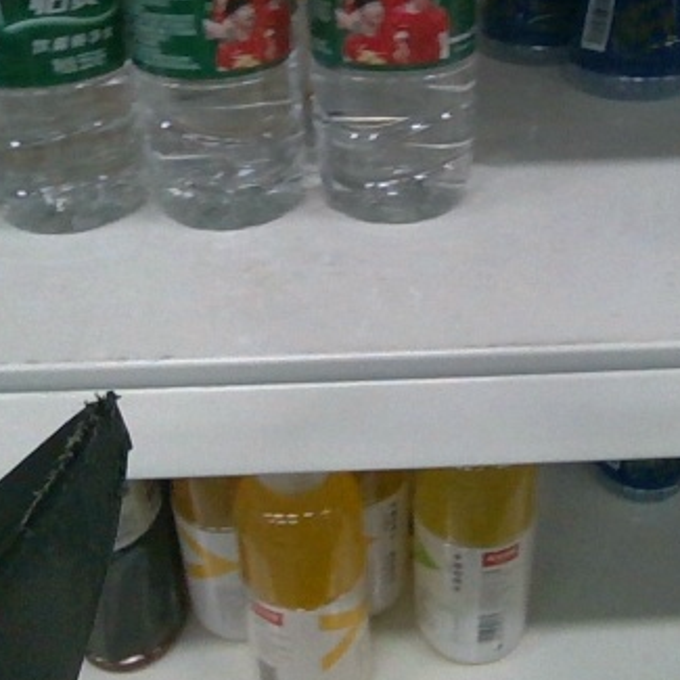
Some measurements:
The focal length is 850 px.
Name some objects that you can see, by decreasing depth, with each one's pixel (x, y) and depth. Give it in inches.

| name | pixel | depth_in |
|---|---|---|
| dark beverage bottle | [143, 607] | 18.3 |
| orange juice bottle | [386, 494] | 17.8 |
| orange juice bottle | [204, 509] | 17.4 |
| orange juice bottle | [473, 526] | 16.9 |

